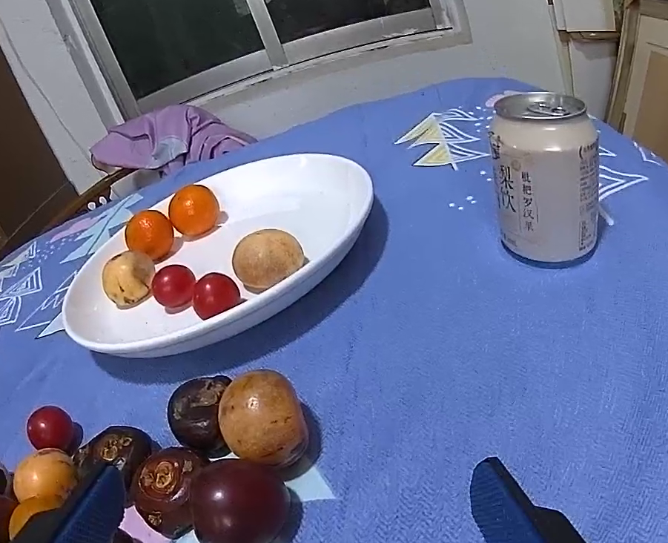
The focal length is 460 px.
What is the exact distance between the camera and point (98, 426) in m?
0.24

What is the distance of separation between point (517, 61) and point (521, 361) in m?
1.34

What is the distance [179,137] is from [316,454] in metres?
1.04

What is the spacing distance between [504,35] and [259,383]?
4.566 ft

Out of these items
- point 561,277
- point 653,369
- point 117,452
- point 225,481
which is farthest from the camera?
point 561,277

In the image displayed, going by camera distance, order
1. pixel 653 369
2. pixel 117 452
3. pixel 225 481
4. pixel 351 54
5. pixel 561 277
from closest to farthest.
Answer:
1. pixel 225 481
2. pixel 653 369
3. pixel 117 452
4. pixel 561 277
5. pixel 351 54

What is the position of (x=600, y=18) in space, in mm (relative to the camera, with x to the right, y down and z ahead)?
(839, -822, 1094)

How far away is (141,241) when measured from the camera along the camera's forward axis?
0.37 m

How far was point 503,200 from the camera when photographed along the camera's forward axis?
25.2cm

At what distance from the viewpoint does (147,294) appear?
340 mm

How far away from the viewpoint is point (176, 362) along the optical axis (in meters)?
0.27

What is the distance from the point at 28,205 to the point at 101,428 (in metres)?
1.25

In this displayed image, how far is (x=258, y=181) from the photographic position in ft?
1.41

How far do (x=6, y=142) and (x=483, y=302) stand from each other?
1437mm

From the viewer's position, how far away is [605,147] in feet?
1.09

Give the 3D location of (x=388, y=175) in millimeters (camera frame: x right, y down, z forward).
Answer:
(49, -87, 403)

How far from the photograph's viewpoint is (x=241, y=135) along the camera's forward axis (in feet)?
3.55

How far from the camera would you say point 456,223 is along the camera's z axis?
1.036 ft

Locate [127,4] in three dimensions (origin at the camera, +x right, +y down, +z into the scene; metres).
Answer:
(-0.658, -0.930, 1.238)

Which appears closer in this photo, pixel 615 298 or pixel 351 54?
pixel 615 298

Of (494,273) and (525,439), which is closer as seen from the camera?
(525,439)

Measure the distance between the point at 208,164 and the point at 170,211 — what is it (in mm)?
202

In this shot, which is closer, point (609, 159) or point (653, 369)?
point (653, 369)
